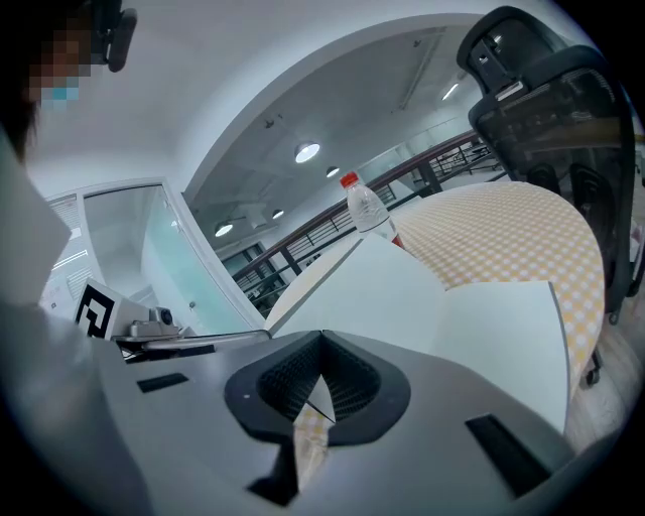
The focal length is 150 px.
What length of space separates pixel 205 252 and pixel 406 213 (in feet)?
5.710

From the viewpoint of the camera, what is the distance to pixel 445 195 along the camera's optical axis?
0.525 m

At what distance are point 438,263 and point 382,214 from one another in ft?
0.479

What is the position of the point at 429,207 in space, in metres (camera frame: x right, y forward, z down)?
(0.446, 0.532, -0.200)

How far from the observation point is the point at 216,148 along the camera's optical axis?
1.118m

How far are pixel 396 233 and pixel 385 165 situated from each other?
603.4 cm

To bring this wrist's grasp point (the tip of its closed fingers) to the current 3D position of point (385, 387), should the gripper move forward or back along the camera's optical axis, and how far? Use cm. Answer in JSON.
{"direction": "back", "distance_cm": 6.1}

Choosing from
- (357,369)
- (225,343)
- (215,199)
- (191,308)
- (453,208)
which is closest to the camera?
(357,369)

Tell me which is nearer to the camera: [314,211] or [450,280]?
[450,280]

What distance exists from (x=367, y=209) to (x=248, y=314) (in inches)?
65.44

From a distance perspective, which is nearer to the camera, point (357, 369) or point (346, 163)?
point (357, 369)

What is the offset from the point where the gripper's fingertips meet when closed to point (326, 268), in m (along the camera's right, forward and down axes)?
(0.026, 0.516, 0.001)

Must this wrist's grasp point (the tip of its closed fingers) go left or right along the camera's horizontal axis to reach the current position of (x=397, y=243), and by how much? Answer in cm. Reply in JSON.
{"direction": "right", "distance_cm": 14.2}

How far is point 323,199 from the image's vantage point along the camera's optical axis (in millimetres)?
5751

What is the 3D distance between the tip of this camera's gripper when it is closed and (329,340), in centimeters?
1.7

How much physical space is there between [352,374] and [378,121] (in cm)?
588.2

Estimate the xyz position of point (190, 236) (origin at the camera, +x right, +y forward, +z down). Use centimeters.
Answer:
(-133.4, 127.1, -19.8)

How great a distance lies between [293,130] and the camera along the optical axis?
2.904 meters

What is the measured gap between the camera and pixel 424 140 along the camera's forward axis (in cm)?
398.3

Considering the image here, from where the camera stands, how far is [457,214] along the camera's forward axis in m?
0.344

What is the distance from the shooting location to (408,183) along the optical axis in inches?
185.89

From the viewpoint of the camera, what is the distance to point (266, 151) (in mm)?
3101

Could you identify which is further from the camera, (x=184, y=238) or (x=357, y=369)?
(x=184, y=238)

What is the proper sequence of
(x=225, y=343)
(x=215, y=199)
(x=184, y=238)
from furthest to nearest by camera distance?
(x=215, y=199) → (x=184, y=238) → (x=225, y=343)

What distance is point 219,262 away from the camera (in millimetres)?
1431

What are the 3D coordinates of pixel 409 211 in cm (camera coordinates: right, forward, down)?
(41.8, 64.5, -21.1)

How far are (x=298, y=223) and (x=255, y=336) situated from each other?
6.325 metres
